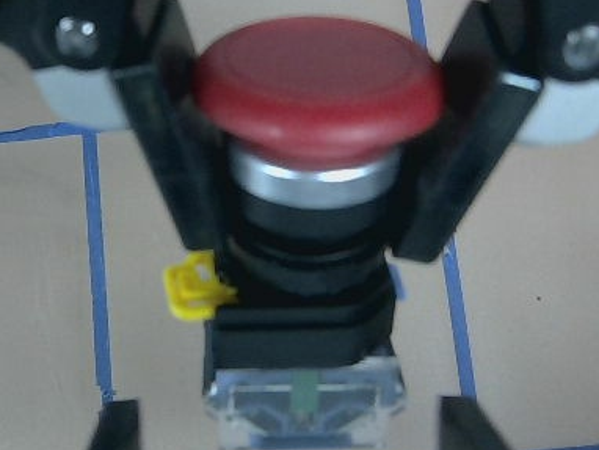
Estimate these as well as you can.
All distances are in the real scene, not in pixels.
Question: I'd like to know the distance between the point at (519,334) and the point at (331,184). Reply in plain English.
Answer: My estimate is 424 millimeters.

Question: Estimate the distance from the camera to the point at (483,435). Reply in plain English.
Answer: Its depth is about 136 millimeters.

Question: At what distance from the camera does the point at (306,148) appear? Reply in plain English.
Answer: 113 millimeters or so.

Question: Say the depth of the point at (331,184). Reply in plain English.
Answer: 120 millimeters or so.

